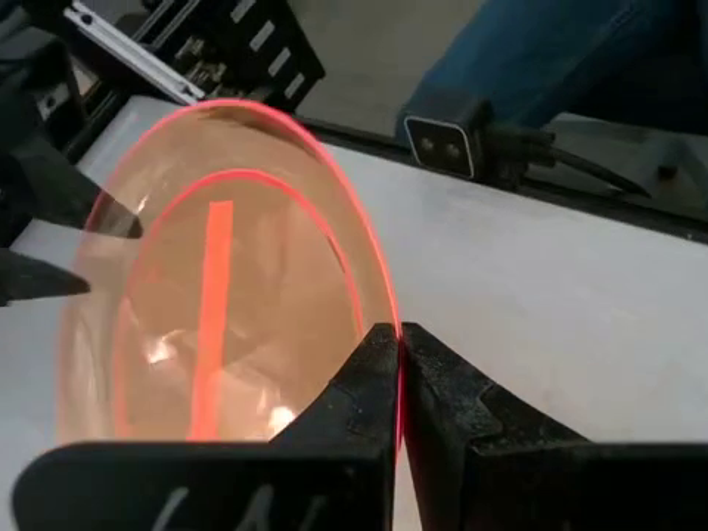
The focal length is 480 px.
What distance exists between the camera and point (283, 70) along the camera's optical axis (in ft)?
2.20

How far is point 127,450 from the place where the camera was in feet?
0.12

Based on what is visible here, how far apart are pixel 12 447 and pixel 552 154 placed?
413mm

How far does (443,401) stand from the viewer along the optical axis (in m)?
0.07

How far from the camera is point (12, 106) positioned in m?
0.20

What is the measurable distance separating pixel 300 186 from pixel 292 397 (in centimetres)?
6.2

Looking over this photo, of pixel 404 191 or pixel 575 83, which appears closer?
pixel 404 191

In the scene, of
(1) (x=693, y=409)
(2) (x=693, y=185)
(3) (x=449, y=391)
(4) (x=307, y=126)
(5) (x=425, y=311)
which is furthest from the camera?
(2) (x=693, y=185)

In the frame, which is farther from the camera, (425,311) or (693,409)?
(425,311)

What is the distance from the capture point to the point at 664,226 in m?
0.23

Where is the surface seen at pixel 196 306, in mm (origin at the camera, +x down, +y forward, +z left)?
(13, 157, 52)

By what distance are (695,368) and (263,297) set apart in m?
0.18

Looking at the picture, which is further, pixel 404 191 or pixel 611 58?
pixel 611 58

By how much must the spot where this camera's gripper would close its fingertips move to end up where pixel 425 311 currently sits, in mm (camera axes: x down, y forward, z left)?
(5, 152, -29)

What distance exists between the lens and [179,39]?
56.3 centimetres

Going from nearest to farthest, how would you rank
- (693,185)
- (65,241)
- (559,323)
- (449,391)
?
(449,391)
(559,323)
(65,241)
(693,185)

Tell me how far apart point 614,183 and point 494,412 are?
233 mm

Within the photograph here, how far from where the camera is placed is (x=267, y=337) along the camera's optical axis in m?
0.14

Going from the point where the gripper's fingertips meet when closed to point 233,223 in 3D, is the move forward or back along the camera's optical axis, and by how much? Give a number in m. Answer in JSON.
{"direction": "forward", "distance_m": 0.043}

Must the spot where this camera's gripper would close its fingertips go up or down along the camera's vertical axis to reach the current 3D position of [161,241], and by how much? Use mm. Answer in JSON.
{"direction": "up", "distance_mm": 29}

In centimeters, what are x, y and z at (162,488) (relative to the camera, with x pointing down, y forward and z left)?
(1.7, 3.6, 1.5)

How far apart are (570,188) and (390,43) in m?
1.72

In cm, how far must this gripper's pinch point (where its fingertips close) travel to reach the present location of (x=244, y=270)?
6.3

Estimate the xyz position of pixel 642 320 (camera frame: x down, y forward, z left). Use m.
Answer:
(0.025, 0.215, -0.131)

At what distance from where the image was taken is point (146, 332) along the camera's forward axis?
0.548ft

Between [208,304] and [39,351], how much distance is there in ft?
1.04

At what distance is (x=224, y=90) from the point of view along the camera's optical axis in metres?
0.62
